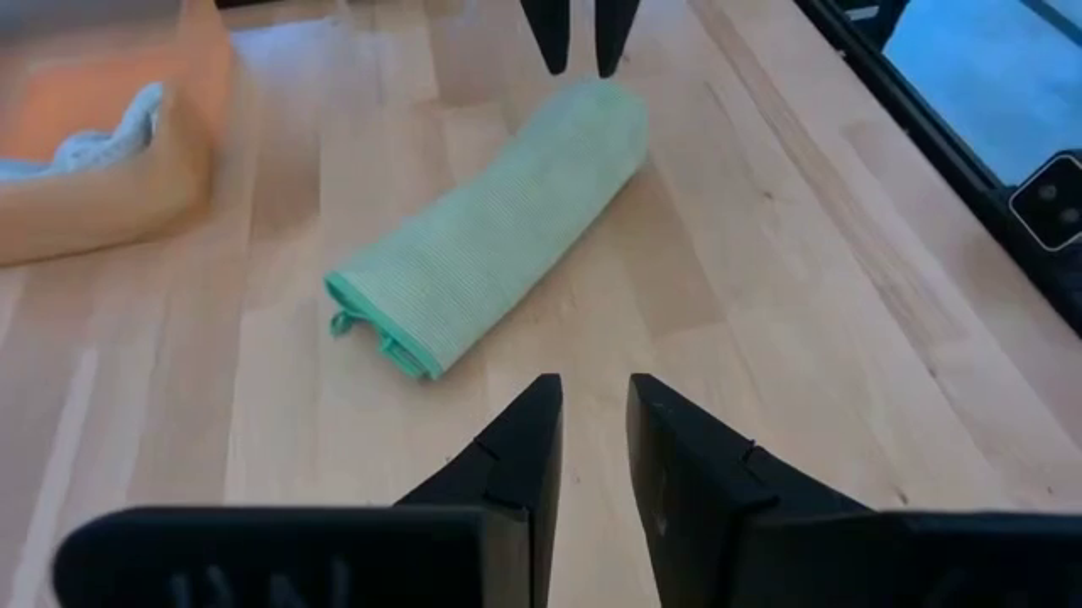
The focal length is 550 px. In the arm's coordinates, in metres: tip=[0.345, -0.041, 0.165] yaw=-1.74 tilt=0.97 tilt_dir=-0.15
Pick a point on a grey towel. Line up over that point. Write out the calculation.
Grey towel: pixel (103, 137)
Where the gripper would land: (583, 569)
Gap right in the image: about -0.297 m
Gap up in the image: about 0.244 m
Image right, in the arm's axes = (cos(yaw), sin(yaw)) = (cos(-1.74), sin(-1.74)) = (-0.168, -0.986)
Image up, in the arm's axes = (-sin(yaw), cos(yaw)) = (0.986, -0.168)
Move = gap right * image right + gap up * image up = -0.297 * (-0.168, -0.986) + 0.244 * (0.986, -0.168) = (0.290, 0.252) m
Target = tip + move = (0.345, -0.041) + (0.290, 0.252) = (0.635, 0.211) m
Distance to move = sqrt(0.290^2 + 0.252^2) = 0.384 m
Lined up before the move (within 0.02 m)? 0.384 >= 0.02, so no
